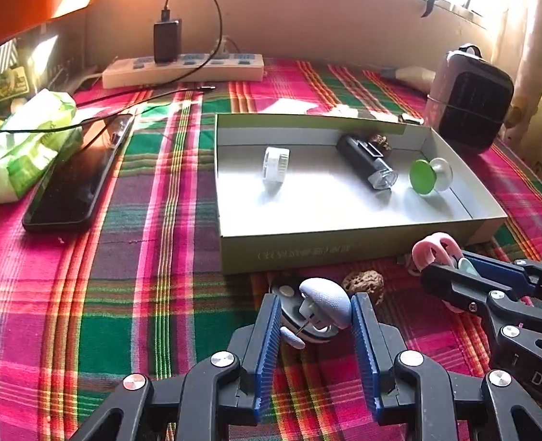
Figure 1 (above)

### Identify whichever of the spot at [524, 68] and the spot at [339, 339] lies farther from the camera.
The spot at [524, 68]

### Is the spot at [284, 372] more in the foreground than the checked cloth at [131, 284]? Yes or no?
Yes

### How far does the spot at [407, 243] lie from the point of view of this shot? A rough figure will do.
19cm

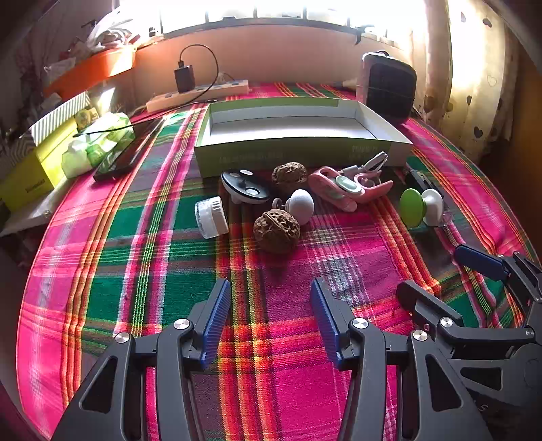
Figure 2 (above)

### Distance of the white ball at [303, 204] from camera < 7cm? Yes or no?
No

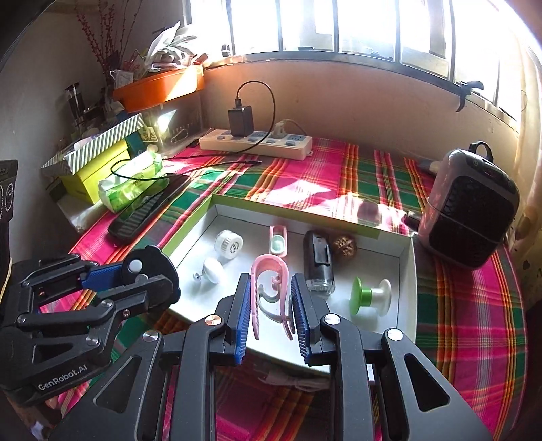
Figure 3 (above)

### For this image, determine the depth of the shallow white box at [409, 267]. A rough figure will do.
17cm

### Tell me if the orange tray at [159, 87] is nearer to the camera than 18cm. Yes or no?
No

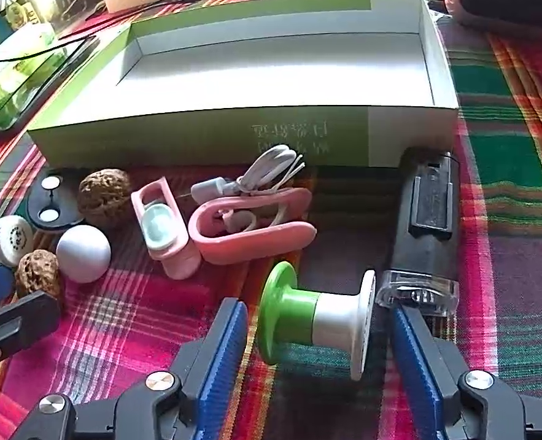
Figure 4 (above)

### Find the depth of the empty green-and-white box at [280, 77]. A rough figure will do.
23cm

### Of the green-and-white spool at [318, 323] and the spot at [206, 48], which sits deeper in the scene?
The spot at [206, 48]

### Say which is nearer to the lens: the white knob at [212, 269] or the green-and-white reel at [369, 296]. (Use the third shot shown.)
The green-and-white reel

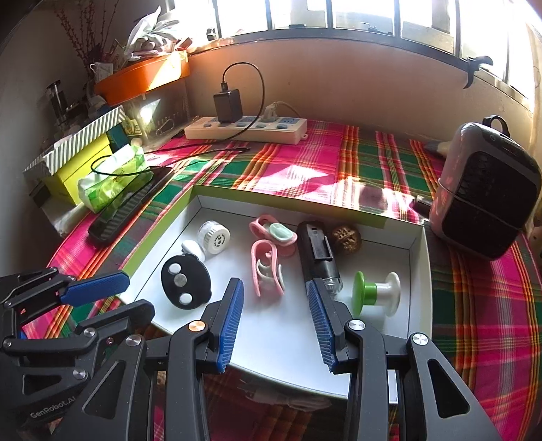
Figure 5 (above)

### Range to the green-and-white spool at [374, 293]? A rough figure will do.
13cm

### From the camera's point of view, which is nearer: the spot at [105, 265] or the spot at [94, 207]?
The spot at [105, 265]

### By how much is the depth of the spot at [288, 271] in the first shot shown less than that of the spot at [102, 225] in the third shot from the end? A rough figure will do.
10cm

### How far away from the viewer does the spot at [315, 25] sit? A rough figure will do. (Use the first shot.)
48cm

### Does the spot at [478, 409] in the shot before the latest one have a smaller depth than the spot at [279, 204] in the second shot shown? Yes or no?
Yes

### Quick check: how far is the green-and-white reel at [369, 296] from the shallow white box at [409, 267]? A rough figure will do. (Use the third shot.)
6cm

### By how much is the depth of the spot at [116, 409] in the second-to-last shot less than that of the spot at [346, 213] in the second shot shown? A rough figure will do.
9cm

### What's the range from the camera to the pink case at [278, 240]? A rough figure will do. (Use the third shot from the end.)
21cm

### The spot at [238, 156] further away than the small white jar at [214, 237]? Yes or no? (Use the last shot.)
Yes

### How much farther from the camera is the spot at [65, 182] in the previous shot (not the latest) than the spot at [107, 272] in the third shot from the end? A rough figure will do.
8cm

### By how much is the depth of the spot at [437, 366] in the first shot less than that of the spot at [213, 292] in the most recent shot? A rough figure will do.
11cm

